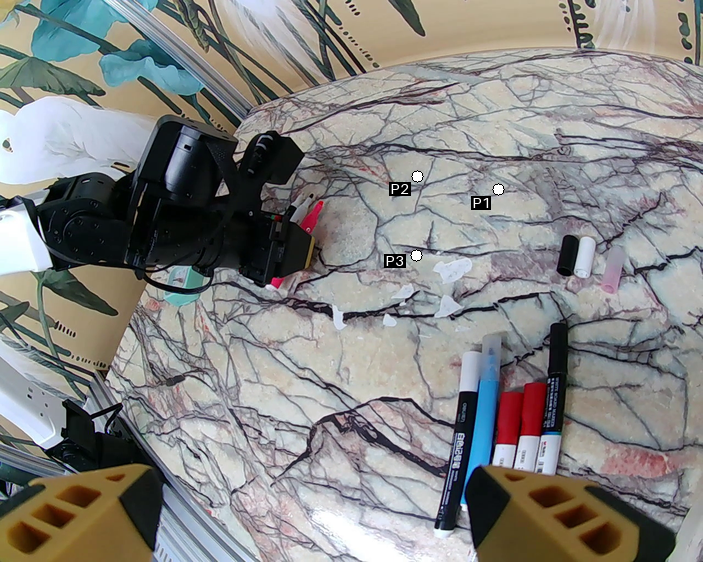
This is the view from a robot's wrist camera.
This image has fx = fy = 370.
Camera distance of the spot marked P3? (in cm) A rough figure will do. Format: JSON {"value_cm": 34}
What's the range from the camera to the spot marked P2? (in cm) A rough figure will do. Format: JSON {"value_cm": 39}
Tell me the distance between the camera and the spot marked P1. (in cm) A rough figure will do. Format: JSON {"value_cm": 32}
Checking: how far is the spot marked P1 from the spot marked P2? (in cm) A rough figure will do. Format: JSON {"value_cm": 10}
